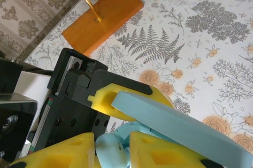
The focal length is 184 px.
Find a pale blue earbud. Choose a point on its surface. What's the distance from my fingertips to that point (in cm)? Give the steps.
Where the fingertips would meet: pixel (111, 141), depth ≈ 9.3 cm
Pale blue earbud: pixel (109, 156), depth ≈ 9.5 cm
Ahead = object depth - fingertip depth = 9.5 - 9.3 = 0.2 cm
Right of the fingertips ≈ -0.1 cm
Down from the fingertips ≈ 0.9 cm
Total distance = sqrt(ahead^2 + right^2 + down^2) = sqrt(0.2^2 + (-0.1)^2 + 0.9^2) = 0.9 cm
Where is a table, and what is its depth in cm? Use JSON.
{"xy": [202, 20], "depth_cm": 39.5}
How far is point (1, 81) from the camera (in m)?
0.09
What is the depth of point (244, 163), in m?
0.06
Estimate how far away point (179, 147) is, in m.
0.07
